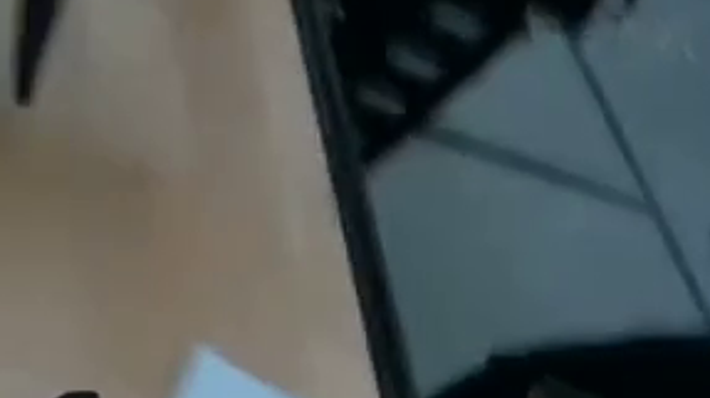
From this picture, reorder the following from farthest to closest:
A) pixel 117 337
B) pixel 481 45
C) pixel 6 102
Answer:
pixel 481 45 > pixel 6 102 > pixel 117 337

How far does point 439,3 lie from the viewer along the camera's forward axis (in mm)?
637

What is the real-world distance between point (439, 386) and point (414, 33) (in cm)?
37.4

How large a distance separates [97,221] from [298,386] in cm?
9.7

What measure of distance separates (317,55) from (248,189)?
12.2 cm

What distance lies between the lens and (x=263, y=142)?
369 millimetres

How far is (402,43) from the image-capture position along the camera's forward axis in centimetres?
66.2

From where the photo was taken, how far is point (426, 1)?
635mm

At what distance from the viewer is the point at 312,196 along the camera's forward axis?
0.367 m

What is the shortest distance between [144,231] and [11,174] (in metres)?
0.052

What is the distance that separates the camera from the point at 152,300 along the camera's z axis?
0.278m

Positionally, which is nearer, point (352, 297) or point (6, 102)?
point (6, 102)

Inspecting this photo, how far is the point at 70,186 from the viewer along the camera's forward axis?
0.286m

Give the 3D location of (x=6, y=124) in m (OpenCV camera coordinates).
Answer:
(-0.129, -0.028, 0.284)

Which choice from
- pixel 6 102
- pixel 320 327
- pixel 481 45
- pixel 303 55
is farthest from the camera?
pixel 481 45

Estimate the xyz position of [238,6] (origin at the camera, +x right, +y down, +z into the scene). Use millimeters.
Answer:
(-62, -99, 424)

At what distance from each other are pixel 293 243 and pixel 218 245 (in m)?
0.039

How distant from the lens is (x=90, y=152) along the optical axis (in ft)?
0.992

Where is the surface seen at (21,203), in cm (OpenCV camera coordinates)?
(-11.7, 0.1, 26.8)

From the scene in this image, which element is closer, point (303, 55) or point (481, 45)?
point (303, 55)

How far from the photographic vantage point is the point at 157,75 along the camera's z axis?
13.86 inches

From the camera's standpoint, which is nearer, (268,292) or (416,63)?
(268,292)

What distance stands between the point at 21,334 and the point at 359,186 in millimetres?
196
